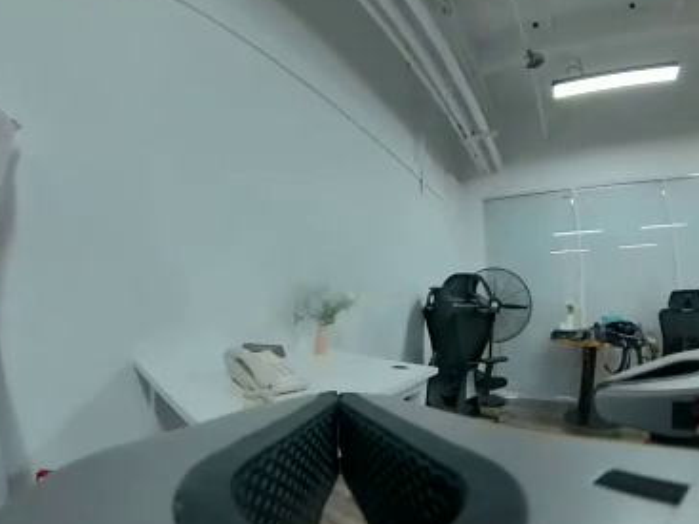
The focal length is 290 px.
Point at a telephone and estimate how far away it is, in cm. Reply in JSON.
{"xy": [263, 376], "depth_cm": 63.1}
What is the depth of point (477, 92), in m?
2.600
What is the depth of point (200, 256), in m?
0.974
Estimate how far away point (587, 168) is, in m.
2.574
